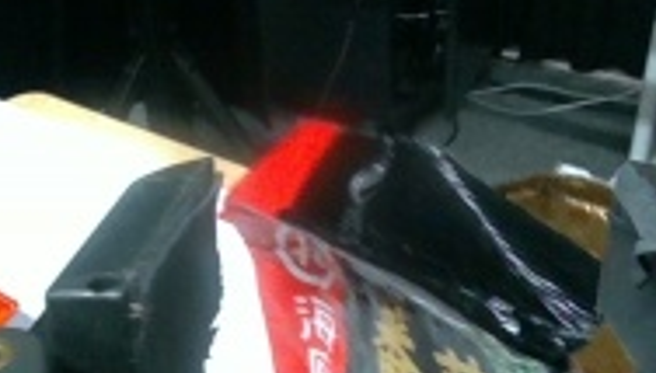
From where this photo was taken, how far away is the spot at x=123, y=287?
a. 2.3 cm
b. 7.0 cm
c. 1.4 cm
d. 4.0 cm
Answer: b
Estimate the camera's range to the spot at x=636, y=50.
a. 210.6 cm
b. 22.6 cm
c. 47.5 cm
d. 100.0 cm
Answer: a
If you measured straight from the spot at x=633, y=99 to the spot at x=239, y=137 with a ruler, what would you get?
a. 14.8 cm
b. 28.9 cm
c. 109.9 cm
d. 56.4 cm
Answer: c
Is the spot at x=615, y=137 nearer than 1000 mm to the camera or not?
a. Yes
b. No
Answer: b
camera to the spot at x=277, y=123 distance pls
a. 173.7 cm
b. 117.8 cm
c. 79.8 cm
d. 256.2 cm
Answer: a
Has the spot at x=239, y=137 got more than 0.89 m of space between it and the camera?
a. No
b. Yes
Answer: b
